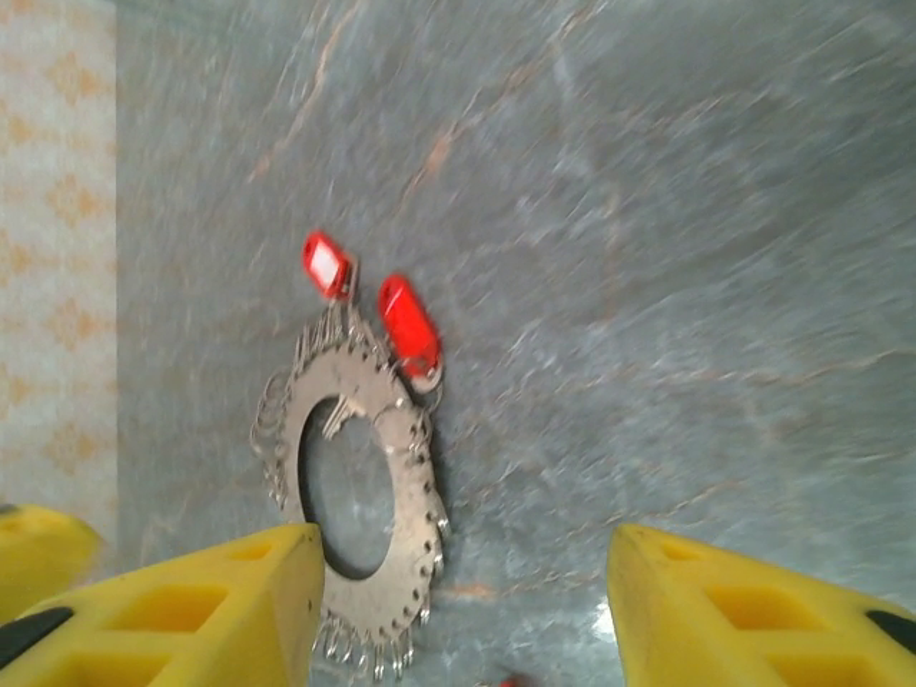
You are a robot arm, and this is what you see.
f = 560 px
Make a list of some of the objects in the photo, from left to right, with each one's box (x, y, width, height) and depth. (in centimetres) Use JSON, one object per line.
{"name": "metal ring key holder", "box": [252, 265, 196, 415], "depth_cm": 25.6}
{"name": "red key tag", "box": [302, 230, 54, 69], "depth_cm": 26.9}
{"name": "silver key", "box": [322, 396, 34, 43], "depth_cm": 27.2}
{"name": "red key tag", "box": [378, 273, 64, 121], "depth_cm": 22.7}

